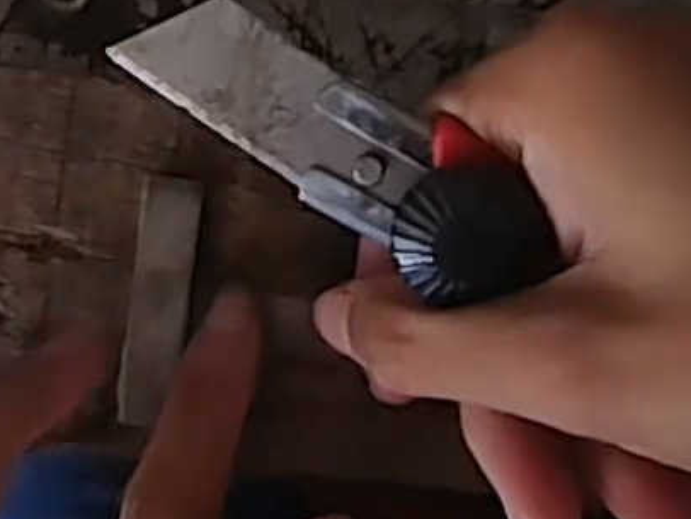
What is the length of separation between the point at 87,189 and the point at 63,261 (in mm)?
14

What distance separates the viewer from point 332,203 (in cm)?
18.3

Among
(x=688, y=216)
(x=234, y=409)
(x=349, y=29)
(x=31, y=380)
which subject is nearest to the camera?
(x=688, y=216)

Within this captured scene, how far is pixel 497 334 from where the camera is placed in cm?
16.9

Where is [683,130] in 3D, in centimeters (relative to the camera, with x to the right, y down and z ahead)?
(4.4, -1.7, 15.7)

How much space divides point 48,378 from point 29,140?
0.049 metres

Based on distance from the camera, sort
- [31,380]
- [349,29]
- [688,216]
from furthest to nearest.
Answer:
[349,29], [31,380], [688,216]

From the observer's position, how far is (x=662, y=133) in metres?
0.158

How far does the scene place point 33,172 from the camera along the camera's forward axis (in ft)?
0.689

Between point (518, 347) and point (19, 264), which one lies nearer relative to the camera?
point (518, 347)

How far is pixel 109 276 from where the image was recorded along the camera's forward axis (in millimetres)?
213

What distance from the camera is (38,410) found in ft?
0.591

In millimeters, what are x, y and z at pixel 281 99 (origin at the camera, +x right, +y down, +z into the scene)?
(-10, -24, 178)

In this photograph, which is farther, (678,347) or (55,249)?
(55,249)

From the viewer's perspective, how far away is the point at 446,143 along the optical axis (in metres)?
0.178

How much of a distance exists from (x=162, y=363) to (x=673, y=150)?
95mm

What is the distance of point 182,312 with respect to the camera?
0.206 metres

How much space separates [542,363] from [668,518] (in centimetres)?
3.9

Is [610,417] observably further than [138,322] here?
No

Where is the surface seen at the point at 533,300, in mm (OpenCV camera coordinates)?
(26, 6, 168)

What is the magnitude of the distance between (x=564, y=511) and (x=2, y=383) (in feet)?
0.292

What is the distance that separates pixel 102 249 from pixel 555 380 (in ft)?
0.292

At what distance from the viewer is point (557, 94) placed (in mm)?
165
